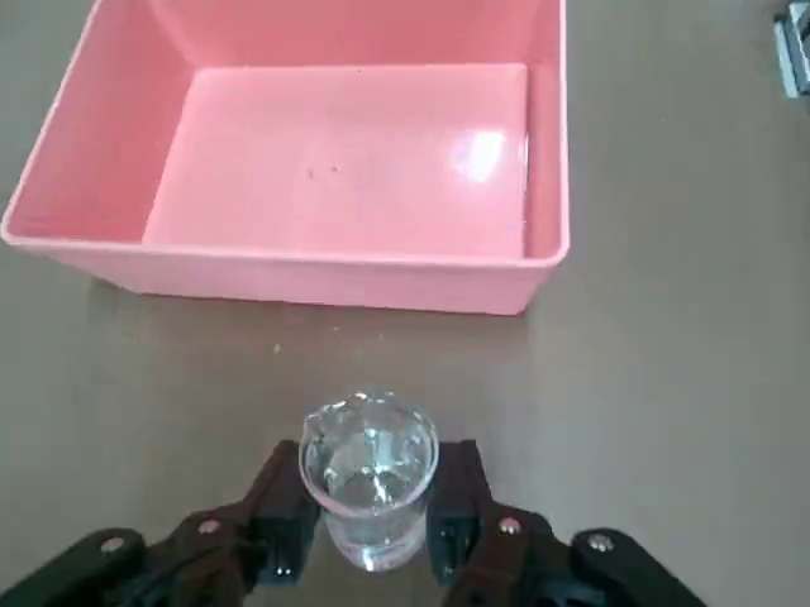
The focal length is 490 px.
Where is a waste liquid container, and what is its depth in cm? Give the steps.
Position in the image: (341, 273)
Opposite edges: (29, 157), (567, 157)
Span in the image = 567 - 29 = 538 px
True span ≈ 31.6 cm
Distance from the camera = focal length × true span / span in the image = 490 × 31.6 / 538 = 28.8 cm
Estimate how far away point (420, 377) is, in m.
0.33
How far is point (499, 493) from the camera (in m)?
0.30
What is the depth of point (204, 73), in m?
0.44
